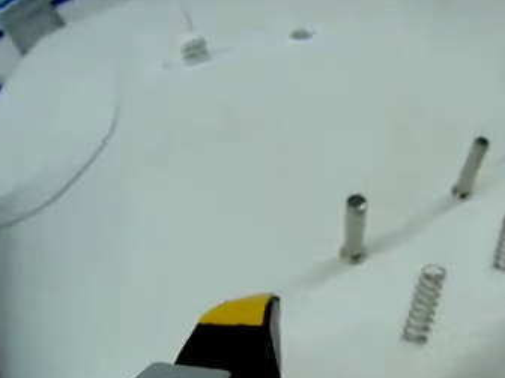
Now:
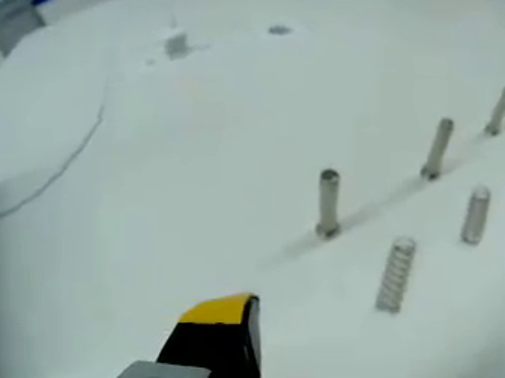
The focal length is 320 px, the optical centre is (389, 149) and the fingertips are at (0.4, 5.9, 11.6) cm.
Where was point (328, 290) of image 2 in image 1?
[352, 319]
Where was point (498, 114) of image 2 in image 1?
out of view
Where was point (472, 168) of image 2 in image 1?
[504, 187]
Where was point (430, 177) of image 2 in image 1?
[461, 197]
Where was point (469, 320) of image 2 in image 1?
[498, 352]
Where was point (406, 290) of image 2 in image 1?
[435, 320]
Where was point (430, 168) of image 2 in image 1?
[461, 188]
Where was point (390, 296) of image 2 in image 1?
[417, 327]
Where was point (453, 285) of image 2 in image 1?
[483, 315]
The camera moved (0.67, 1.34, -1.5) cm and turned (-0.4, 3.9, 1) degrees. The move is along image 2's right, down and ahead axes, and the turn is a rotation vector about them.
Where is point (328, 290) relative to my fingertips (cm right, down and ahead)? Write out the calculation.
In image 1: (352, 319)
Lens distortion: too large to triangulate
Depth ≈ 18.9 cm
Right of the camera ≈ -4.0 cm
Down from the camera ≈ 9.1 cm
Offset = (right, down, depth) − fingertips = (-4.0, 9.1, 18.9) − (0.4, 5.9, 11.6) = (-4.4, 3.2, 7.3) cm
Would closing now pinch that exact spot? no
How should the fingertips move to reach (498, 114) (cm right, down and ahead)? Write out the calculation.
In image 1: out of view, so can't triangulate
Depth ≈ 33.3 cm
Right of the camera ≈ 11.8 cm
Down from the camera ≈ -3.8 cm
Offset = (right, down, depth) − fingertips = (11.8, -3.8, 33.3) − (0.4, 5.9, 11.6) = (11.4, -9.7, 21.7) cm
Would closing now pinch that exact spot? no
